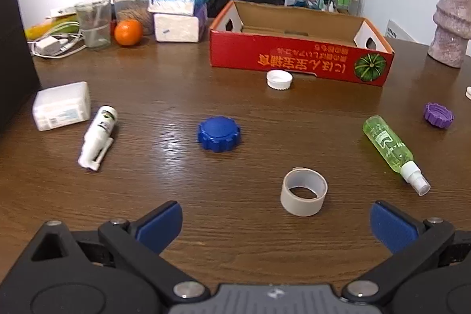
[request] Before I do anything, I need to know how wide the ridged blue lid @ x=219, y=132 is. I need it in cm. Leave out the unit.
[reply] 5.1
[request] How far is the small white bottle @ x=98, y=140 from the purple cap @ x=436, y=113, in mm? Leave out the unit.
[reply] 505
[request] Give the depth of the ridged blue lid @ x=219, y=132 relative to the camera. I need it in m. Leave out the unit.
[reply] 0.351
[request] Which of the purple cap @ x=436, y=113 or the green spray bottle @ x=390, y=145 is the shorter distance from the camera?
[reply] green spray bottle
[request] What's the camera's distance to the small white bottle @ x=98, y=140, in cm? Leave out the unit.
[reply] 31.0
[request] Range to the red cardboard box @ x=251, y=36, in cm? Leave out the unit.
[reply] 47.9
